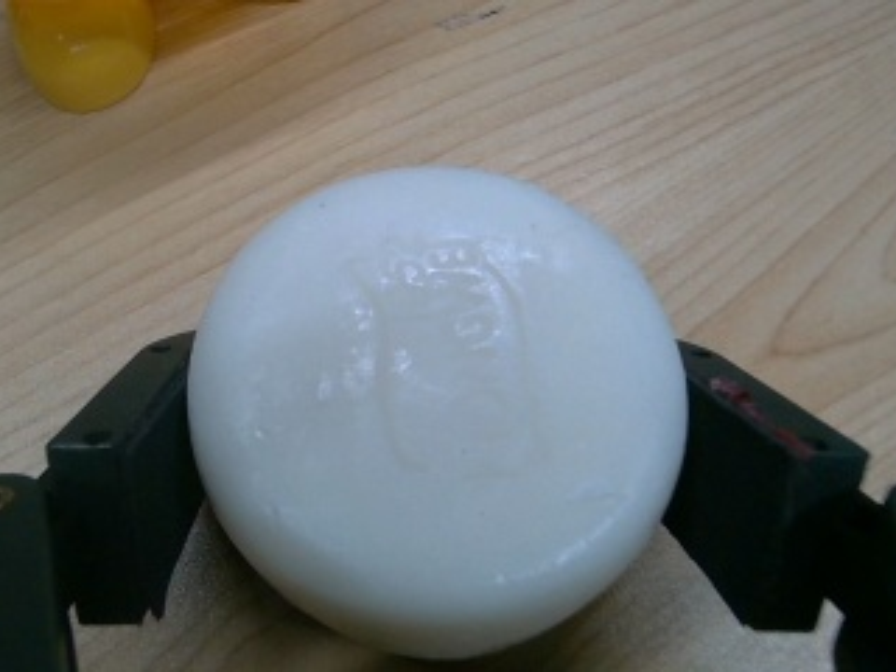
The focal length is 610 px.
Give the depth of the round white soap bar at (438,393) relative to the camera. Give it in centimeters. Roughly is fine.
7 centimeters

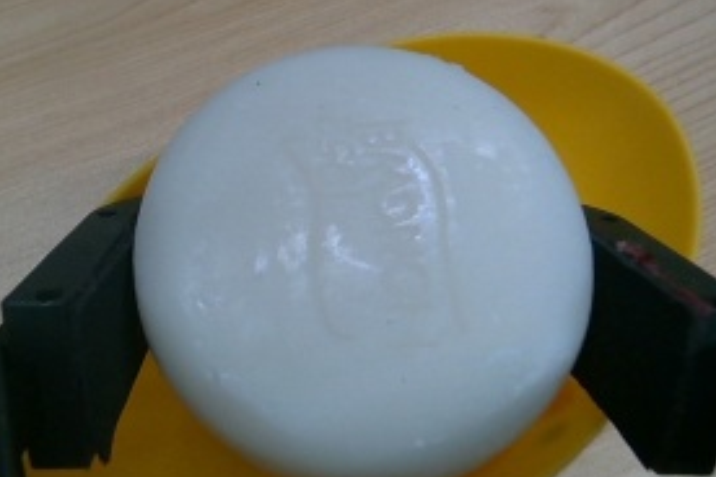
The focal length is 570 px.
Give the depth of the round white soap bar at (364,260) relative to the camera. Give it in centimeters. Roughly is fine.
7 centimeters

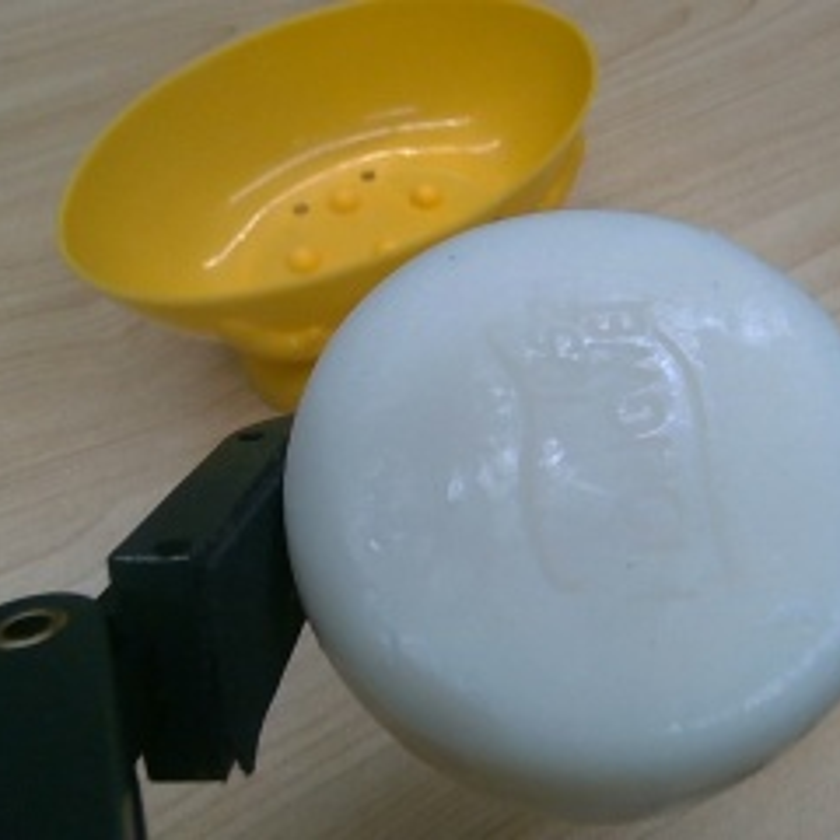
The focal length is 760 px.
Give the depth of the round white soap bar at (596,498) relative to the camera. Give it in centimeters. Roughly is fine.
7 centimeters

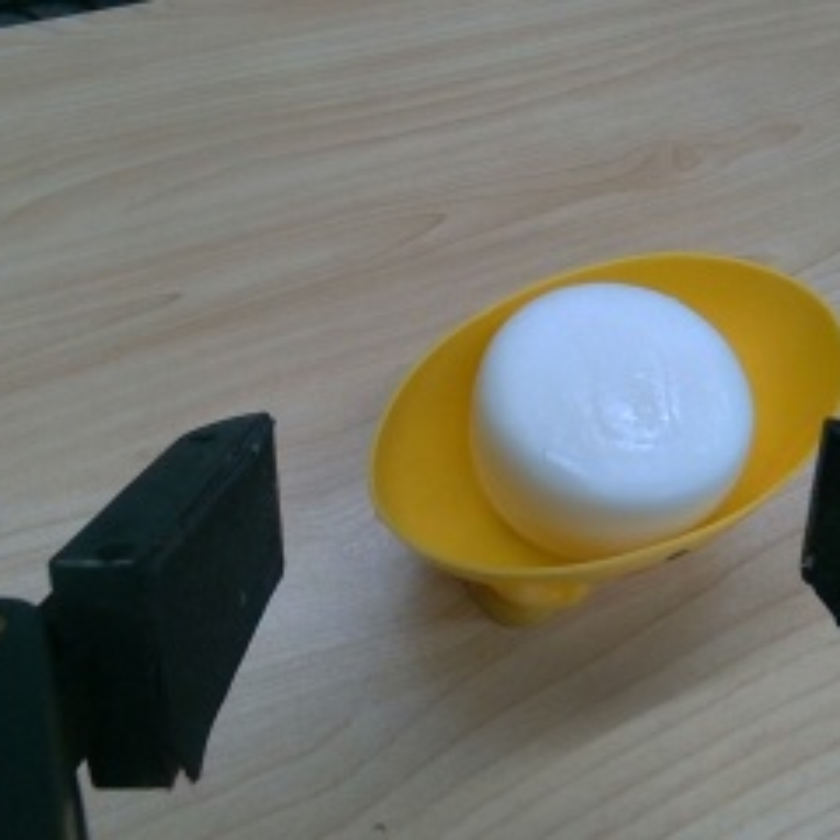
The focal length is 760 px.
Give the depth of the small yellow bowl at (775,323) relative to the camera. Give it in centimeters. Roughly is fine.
20 centimeters

